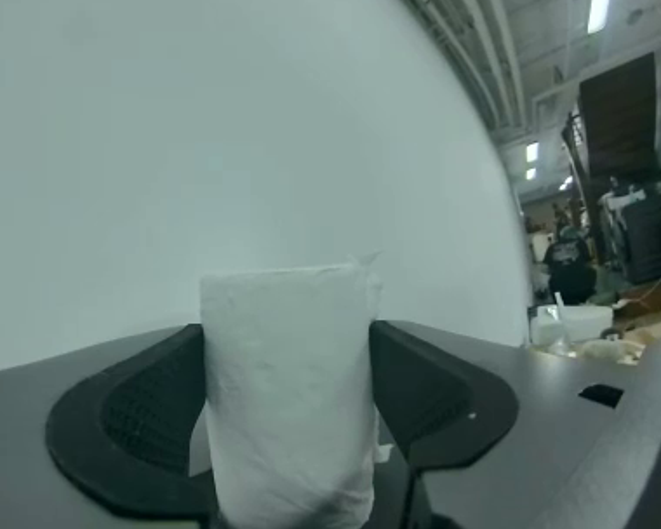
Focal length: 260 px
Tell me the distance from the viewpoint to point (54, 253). Roughly 6.9 cm.
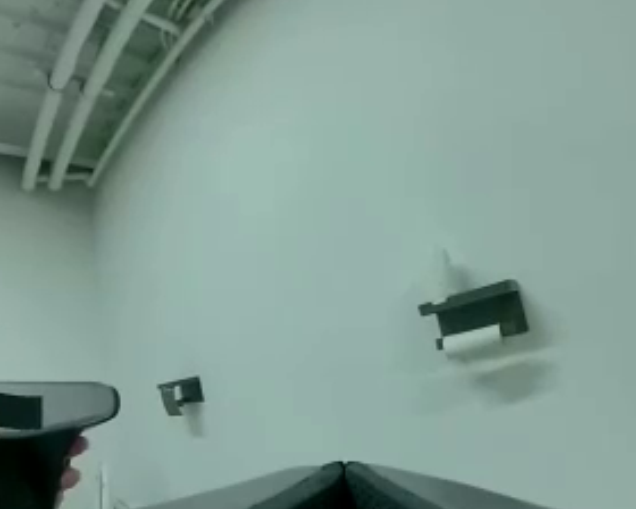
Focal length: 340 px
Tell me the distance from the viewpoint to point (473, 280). Roughly 63.7 cm.
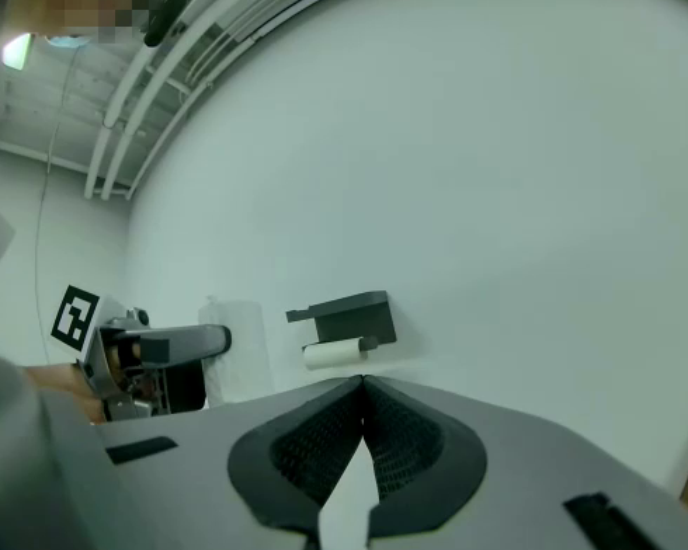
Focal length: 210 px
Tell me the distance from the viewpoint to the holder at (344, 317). Roughly 41.6 cm.
